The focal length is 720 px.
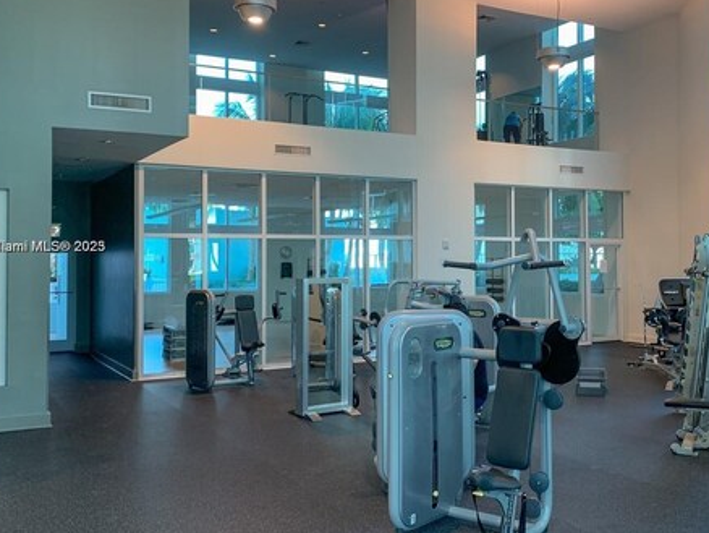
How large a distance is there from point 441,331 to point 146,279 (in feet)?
20.4

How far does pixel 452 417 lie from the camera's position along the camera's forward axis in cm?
397

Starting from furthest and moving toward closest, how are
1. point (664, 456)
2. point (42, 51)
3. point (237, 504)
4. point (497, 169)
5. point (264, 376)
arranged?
point (497, 169)
point (264, 376)
point (42, 51)
point (664, 456)
point (237, 504)

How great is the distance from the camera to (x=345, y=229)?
10.5 m

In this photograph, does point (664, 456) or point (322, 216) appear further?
point (322, 216)

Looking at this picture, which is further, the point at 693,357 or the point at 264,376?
the point at 264,376

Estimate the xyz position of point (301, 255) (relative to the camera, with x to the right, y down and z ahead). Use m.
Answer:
(-0.73, -0.16, 10.21)

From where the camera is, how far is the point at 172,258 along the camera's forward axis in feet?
31.1

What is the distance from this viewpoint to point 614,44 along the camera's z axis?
12363 mm

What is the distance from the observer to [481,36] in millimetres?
14117

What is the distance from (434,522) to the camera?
3930mm

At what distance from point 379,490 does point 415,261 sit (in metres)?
6.21

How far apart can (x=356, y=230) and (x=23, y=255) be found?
488cm

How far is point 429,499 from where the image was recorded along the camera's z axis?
3845 millimetres

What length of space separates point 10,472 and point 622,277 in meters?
10.1

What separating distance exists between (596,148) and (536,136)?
4.27 ft

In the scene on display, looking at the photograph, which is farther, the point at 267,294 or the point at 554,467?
the point at 267,294

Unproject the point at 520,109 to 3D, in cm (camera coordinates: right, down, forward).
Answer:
(287, -272, 1219)

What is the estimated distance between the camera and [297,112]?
1021 cm

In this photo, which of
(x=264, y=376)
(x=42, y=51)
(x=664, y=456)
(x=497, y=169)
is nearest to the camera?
(x=664, y=456)

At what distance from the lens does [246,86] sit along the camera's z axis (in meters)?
9.89

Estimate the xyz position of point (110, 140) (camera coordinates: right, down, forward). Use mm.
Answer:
(-2447, -1280, 7485)

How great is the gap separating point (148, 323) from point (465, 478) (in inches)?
248
